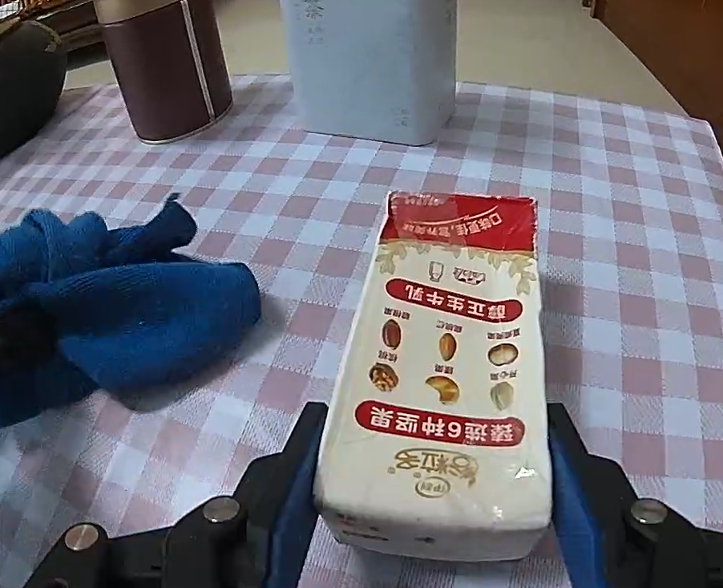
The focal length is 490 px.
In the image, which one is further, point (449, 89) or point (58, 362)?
point (449, 89)

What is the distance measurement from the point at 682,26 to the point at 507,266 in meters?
1.400

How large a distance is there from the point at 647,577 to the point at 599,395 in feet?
0.294

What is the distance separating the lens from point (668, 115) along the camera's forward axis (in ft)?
0.801

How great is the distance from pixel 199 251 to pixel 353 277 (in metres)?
0.072

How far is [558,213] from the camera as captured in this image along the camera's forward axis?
19.5cm

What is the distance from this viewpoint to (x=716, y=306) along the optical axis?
6.08 inches

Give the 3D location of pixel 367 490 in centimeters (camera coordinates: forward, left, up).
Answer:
(9.1, 0.0, -3.8)

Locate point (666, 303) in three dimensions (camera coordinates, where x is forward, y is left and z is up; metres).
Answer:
(0.159, -0.113, -0.004)

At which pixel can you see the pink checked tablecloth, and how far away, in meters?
[627,248], 0.179 meters

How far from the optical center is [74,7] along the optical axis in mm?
1452

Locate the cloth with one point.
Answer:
(123, 310)

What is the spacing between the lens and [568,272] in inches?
6.87

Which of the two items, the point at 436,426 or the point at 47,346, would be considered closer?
the point at 436,426

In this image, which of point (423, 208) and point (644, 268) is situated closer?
point (423, 208)

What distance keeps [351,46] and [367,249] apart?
99mm

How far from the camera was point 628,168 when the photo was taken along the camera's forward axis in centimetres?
21.2

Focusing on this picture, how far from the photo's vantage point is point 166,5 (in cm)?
21.8

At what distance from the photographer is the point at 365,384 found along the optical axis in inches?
4.41
